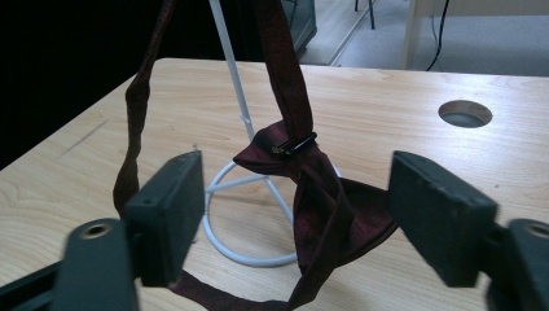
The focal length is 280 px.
distance from pixel (420, 83) to the small black clasp near (294, 143) is roughly 291 millimetres
The small black clasp near (294, 143) sits 136 millimetres from the camera.
For pixel (301, 139) versus pixel (210, 136), the deeper object is pixel (210, 136).
Pixel (220, 126) is at a depth of 368 millimetres.
Given pixel (75, 51) and pixel (25, 239), the farther one from the lens is pixel (75, 51).
Pixel (313, 51) is at a depth of 1930 millimetres.
Pixel (420, 83) is at a depth of 353 millimetres.
The real-world distance between pixel (25, 239) and pixel (301, 139) is approximately 330 millimetres.
